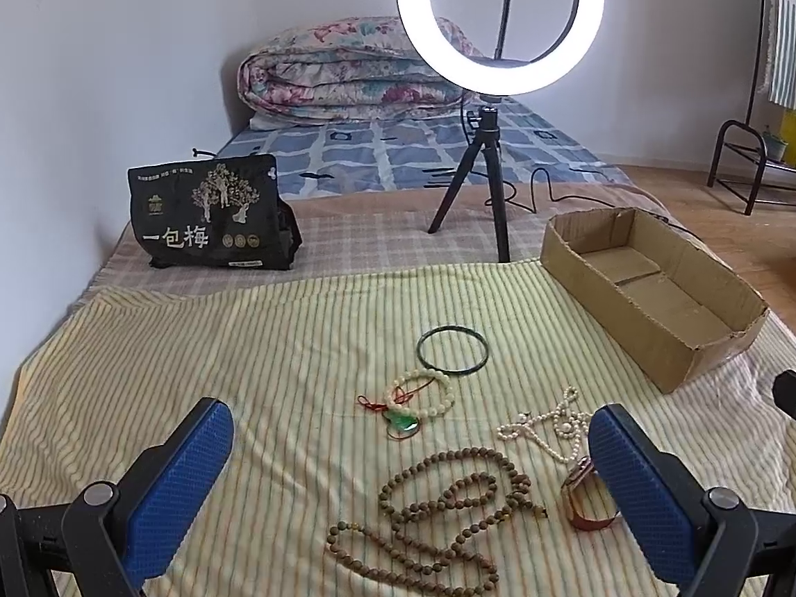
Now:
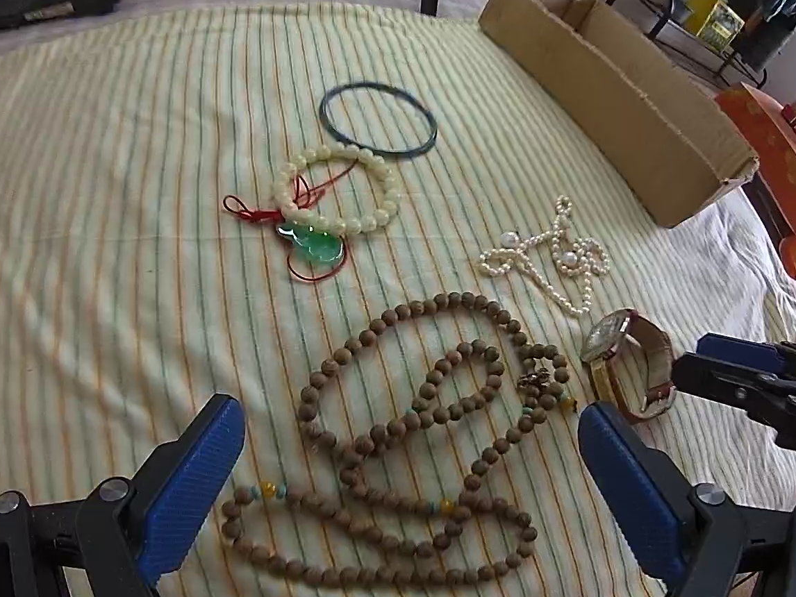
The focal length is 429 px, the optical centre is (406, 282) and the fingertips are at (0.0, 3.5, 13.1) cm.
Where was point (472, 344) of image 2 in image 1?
[480, 474]
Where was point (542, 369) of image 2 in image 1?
[520, 490]
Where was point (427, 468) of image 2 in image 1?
[441, 532]
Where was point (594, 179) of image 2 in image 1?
[606, 368]
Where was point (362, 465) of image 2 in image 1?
[404, 523]
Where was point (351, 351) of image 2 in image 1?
[411, 472]
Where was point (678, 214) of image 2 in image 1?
[673, 382]
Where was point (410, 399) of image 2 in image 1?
[438, 496]
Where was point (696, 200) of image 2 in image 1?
[683, 369]
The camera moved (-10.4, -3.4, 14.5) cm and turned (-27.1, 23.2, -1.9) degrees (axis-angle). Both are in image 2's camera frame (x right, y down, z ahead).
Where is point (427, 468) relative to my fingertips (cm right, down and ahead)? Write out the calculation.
In image 1: (441, 532)
Lens distortion: noticeable, but triangulation still works here
With the camera's turn undone = (441, 532) rotated by (27.1, -23.2, 1.9) degrees = (262, 307)
Disparity in x = 262 - 427 = -165 px
Pixels from centre = 262 - 406 = -144 px
Depth = (focal length * move right - pixels from centre * move ahead) / disparity = (429 * (-10.4) - (-144) * 14.5) / (-165) = (-4461.6 - (-2088)) / (-165) = -2373.6 / (-165) = 14.4 cm
Right of the camera: about 0.8 cm
Down from the camera: about 6.7 cm
From the fingertips = (right, down, depth) - fingertips = (0.8, 6.7, 14.4) - (0.0, 3.5, 13.1) = (0.8, 3.2, 1.3) cm
Between the fingers? no
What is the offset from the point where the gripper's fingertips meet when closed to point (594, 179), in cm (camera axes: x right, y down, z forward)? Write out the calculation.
In image 1: (606, 368)
Lens distortion: noticeable, but triangulation still works here
With the camera's turn undone = (606, 368) rotated by (27.1, -23.2, 1.9) degrees = (419, 163)
Disparity in x = 419 - 594 = -175 px
Pixels from centre = 419 - 406 = 13 px
Depth = (focal length * move right - pixels from centre * move ahead) / disparity = (429 * (-10.4) - 13 * 14.5) / (-175) = (-4461.6 - 188.5) / (-175) = -4650.1 / (-175) = 26.6 cm
Right of the camera: about 12.8 cm
Down from the camera: about -7.0 cm
From the fingertips = (right, down, depth) - fingertips = (12.8, -7.0, 26.6) - (0.0, 3.5, 13.1) = (12.8, -10.5, 13.5) cm
Between the fingers? no
